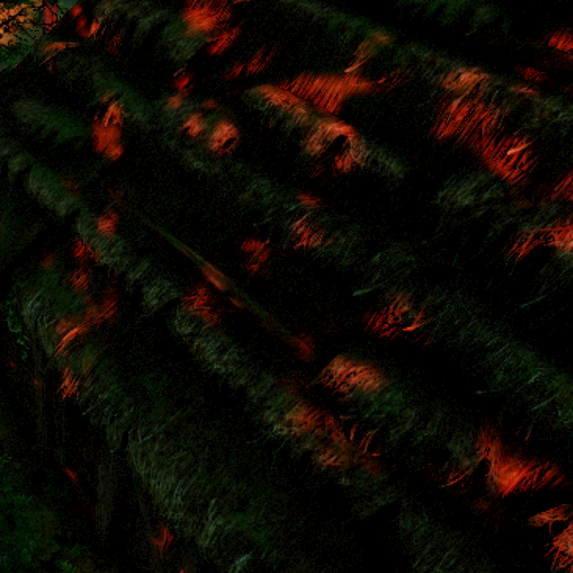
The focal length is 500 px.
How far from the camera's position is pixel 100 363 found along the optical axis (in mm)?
3804

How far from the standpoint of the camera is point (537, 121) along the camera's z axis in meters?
3.45

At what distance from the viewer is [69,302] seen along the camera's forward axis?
4197 mm

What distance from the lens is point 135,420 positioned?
3627 mm

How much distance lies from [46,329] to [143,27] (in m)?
3.11

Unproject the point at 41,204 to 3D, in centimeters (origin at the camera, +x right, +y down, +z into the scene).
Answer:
(-230, -77, 455)

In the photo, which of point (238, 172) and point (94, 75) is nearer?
point (238, 172)

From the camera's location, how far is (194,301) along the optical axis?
372cm

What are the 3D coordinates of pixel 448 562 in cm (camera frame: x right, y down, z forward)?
(85, 147, 269)

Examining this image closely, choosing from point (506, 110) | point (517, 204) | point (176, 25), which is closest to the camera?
point (517, 204)

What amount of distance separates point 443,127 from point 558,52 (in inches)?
35.6

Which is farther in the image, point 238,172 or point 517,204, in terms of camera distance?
point 238,172

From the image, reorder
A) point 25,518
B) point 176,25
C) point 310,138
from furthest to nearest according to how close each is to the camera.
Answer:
point 25,518 > point 176,25 > point 310,138

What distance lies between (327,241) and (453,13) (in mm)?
2053

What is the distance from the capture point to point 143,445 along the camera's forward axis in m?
3.58

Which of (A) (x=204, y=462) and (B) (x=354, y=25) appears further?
(B) (x=354, y=25)

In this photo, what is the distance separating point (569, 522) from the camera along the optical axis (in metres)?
2.67

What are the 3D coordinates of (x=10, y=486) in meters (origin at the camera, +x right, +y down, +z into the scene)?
(-3.68, 2.65, 6.32)

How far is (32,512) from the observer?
6.22 meters

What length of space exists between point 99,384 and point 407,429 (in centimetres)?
227

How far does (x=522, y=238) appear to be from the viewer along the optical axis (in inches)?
126

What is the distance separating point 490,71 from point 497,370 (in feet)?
7.04

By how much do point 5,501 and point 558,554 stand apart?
250 inches
